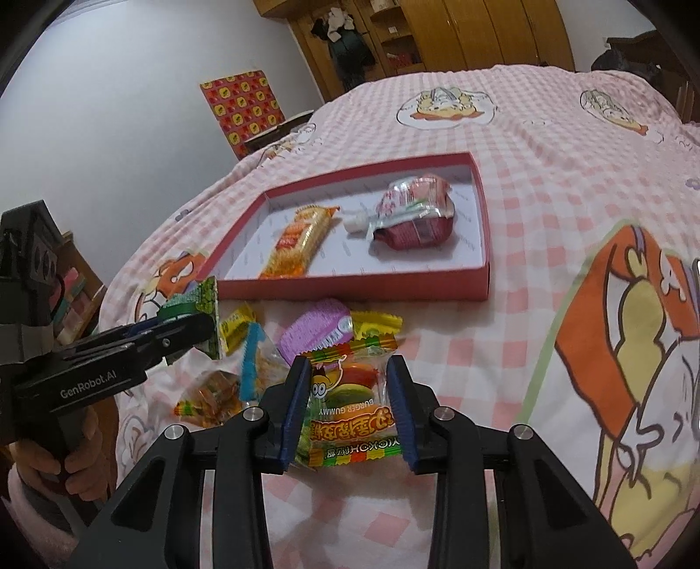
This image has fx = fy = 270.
- How far from the camera would you say the green packet @ (201, 306) is (centimetres)?
= 16.7
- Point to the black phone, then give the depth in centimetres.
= not in the image
- Can you see whether the burger gummy packet or pixel (400, 216) is farther from the camera?
= pixel (400, 216)
- purple packet visible? (yes/no)
= yes
- Pixel (400, 393) — depth (centimetres)?
= 8.9
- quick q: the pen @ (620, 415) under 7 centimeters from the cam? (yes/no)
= not in frame
